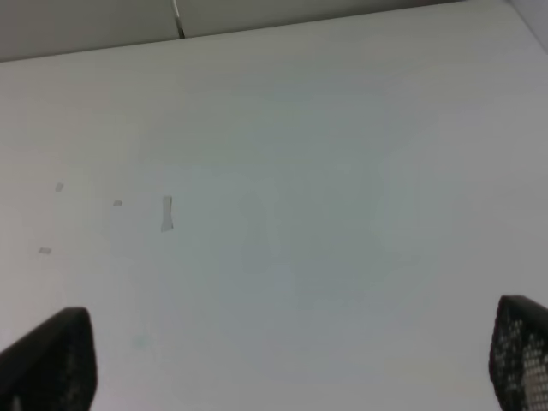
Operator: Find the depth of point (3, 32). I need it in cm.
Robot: 61.7
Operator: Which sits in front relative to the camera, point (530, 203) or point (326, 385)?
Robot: point (326, 385)
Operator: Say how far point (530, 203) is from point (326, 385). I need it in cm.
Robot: 24.6
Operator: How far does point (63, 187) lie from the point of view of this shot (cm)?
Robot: 51.1
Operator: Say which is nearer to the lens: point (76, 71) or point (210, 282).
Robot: point (210, 282)
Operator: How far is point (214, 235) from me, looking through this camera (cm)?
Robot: 46.3
